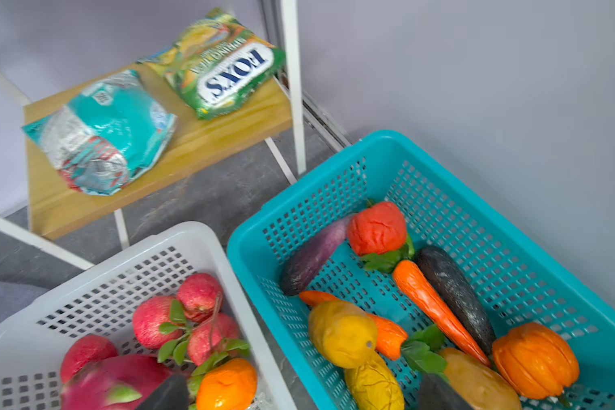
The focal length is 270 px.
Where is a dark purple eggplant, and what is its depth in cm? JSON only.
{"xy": [437, 265], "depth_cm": 34.1}
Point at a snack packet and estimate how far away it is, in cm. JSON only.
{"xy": [219, 61], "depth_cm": 29.6}
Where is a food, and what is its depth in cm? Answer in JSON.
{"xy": [534, 358], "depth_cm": 25.9}
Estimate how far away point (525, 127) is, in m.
0.264
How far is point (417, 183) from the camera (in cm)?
34.9
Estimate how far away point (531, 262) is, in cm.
27.7
